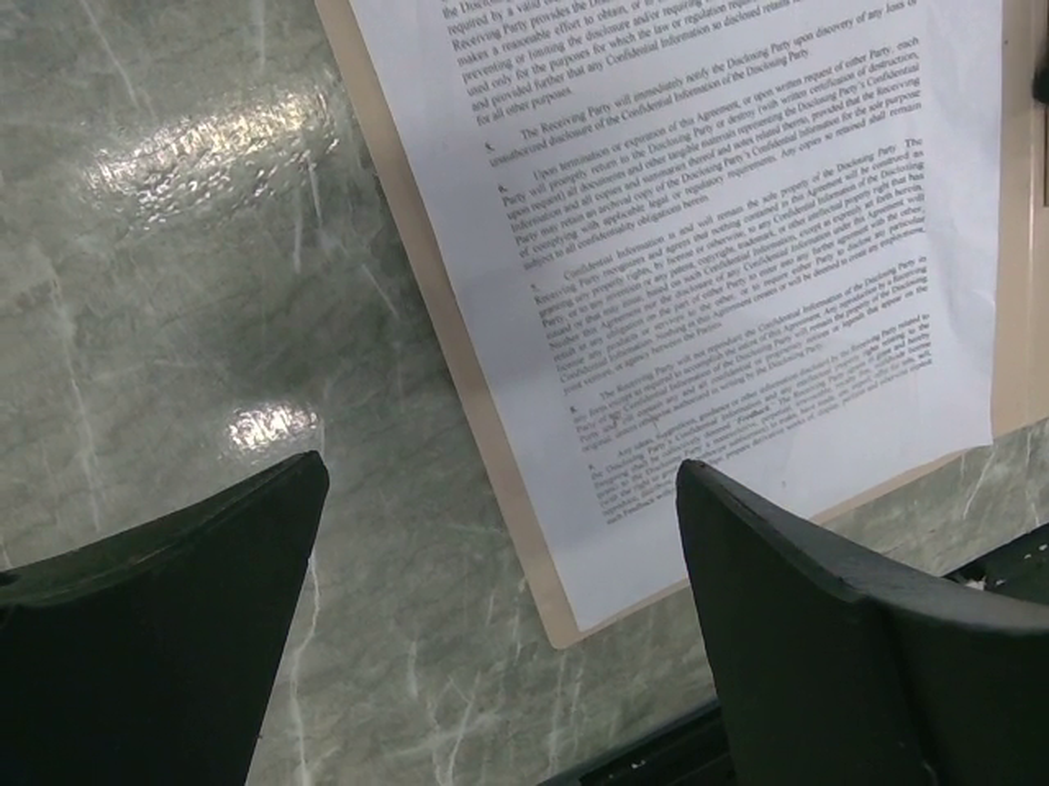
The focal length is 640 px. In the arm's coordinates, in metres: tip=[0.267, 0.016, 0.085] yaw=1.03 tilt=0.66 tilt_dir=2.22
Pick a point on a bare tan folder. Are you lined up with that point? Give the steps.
Bare tan folder: at (1021, 375)
Where the gripper would land if lowered straight down: (443, 388)
Offset right in the image: about 0.275 m
Offset up in the image: about -0.012 m (measured parallel to the ground, though from here the point appears above the landing spot)
Image right, in the arm's axes = (cos(yaw), sin(yaw)) = (cos(1.03), sin(1.03)) = (0.515, 0.857)
Image up, in the arm's axes = (-sin(yaw), cos(yaw)) = (-0.857, 0.515)
Move = offset right * image right + offset up * image up = 0.275 * (0.515, 0.857) + (-0.012) * (-0.857, 0.515) = (0.152, 0.229) m
New position = tip + move = (0.267, 0.016) + (0.152, 0.229) = (0.419, 0.245) m
Distance to move = sqrt(0.152^2 + 0.229^2) = 0.275 m
Lined up (within 0.02 m)? 0.275 >= 0.02, so no
